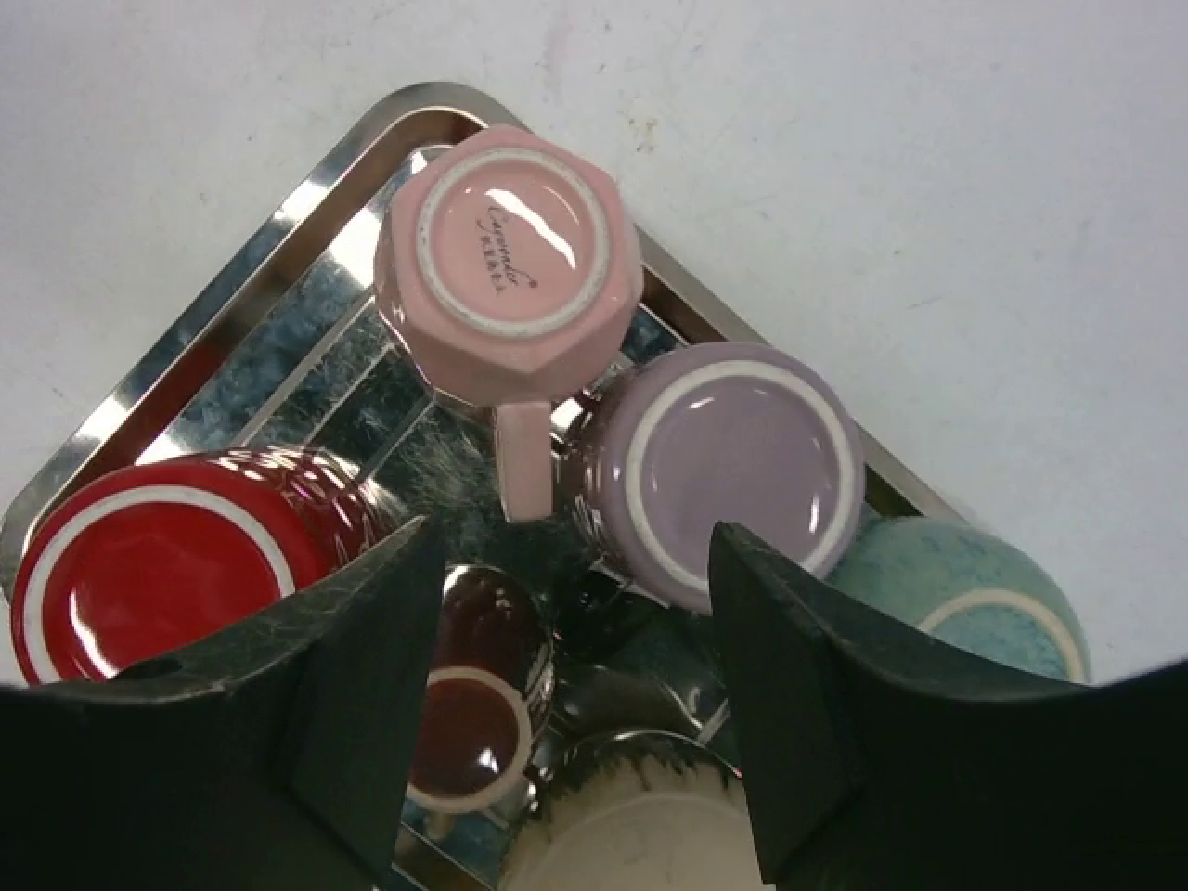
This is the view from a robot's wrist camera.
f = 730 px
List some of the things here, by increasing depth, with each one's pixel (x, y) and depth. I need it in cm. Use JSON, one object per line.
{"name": "pink mug", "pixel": [509, 270], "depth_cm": 18.0}
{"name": "red mug", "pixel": [140, 563], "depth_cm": 19.2}
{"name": "brown cup", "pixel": [487, 704], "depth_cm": 20.2}
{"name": "purple mug", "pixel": [680, 444], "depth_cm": 21.2}
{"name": "metal tray", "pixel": [286, 344], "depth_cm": 27.8}

